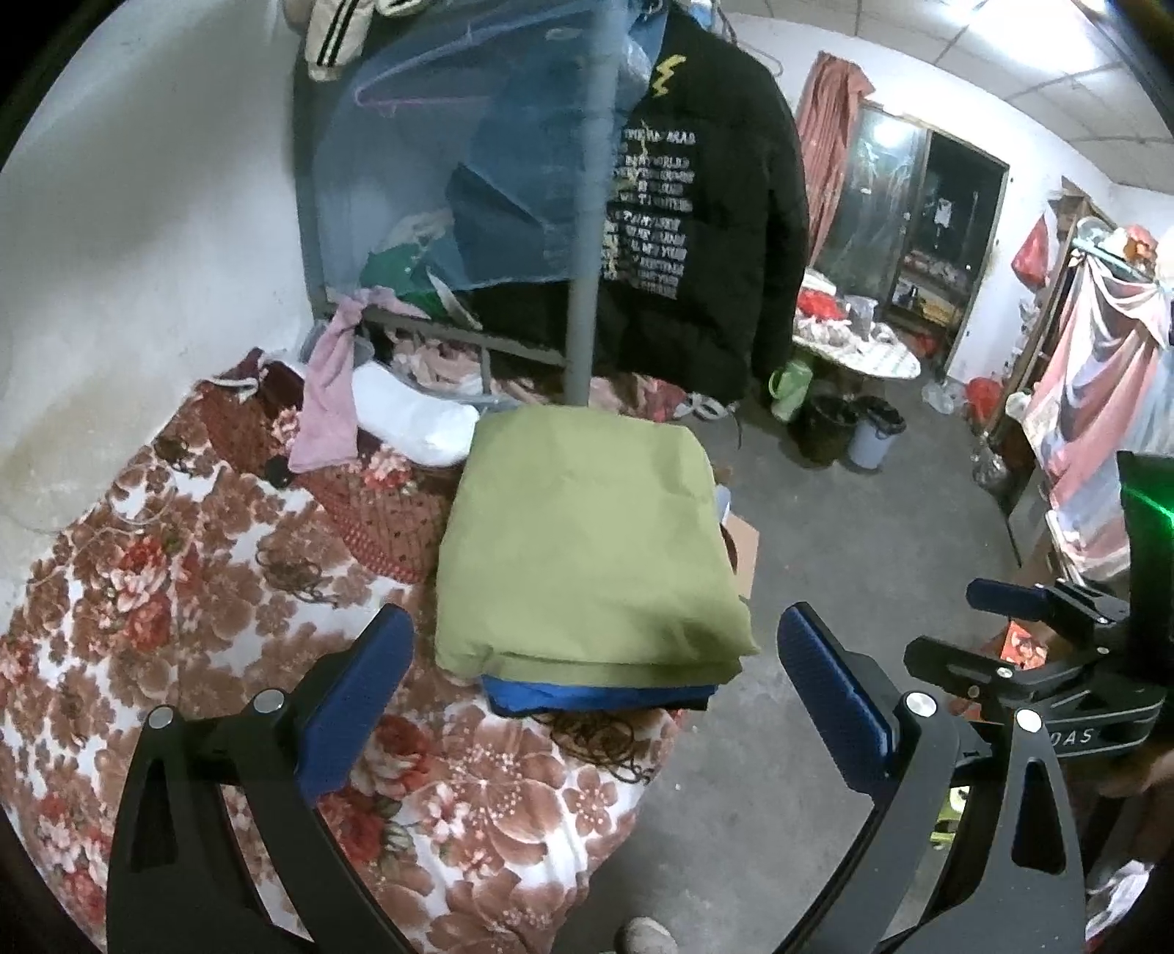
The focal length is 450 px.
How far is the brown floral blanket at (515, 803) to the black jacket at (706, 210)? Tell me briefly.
roughly 84.2 centimeters
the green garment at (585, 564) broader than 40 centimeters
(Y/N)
N.
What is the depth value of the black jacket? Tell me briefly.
57.6 centimeters.
